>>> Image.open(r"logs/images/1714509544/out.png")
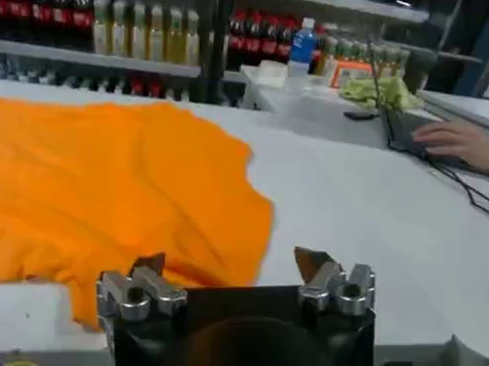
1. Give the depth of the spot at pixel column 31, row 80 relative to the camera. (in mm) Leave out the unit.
1281
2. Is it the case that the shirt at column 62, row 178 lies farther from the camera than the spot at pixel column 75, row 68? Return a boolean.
False
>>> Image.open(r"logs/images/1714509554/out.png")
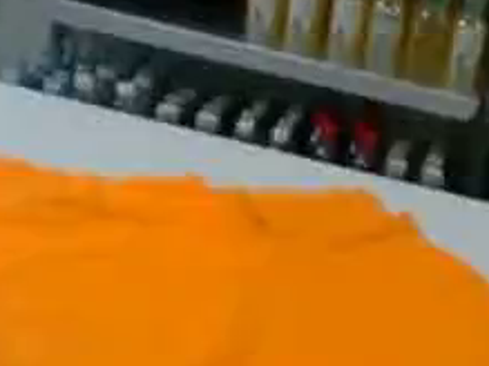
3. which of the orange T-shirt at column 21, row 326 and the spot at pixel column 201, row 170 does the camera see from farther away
spot at pixel column 201, row 170
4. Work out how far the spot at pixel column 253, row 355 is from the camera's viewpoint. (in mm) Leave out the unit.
354
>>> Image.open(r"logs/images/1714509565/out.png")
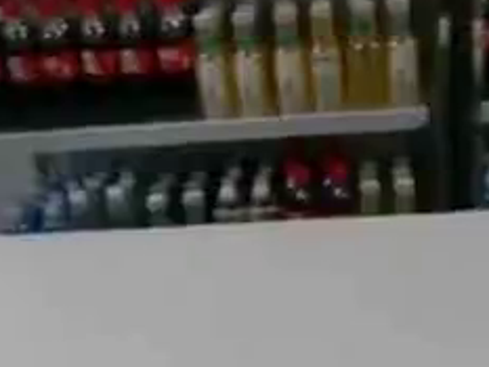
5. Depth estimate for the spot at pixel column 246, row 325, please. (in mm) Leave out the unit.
481
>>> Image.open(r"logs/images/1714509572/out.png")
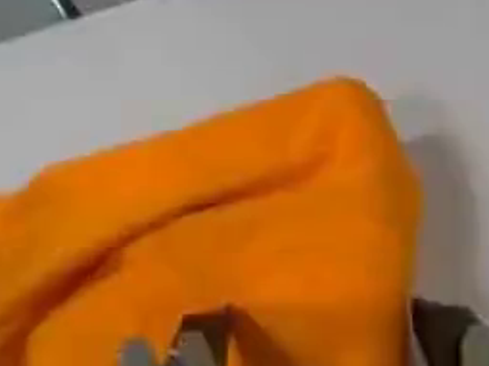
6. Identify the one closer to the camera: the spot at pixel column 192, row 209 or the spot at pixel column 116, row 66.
spot at pixel column 192, row 209
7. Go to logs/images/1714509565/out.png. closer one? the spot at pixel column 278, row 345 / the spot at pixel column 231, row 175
spot at pixel column 278, row 345
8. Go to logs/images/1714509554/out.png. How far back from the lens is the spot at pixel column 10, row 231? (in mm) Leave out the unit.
446
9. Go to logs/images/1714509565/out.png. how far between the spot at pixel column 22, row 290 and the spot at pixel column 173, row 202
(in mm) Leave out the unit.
889
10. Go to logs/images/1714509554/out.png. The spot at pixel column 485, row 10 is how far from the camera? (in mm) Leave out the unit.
1276
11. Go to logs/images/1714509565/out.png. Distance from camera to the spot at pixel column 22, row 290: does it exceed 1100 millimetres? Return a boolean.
False
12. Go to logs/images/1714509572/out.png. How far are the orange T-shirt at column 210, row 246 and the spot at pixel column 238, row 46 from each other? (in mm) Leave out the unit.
250
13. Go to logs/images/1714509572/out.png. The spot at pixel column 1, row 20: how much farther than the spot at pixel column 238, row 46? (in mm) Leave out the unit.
1794
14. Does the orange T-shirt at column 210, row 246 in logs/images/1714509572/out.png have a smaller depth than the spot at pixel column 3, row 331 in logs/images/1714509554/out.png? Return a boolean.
True
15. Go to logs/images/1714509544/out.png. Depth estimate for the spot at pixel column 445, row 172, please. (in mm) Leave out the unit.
623
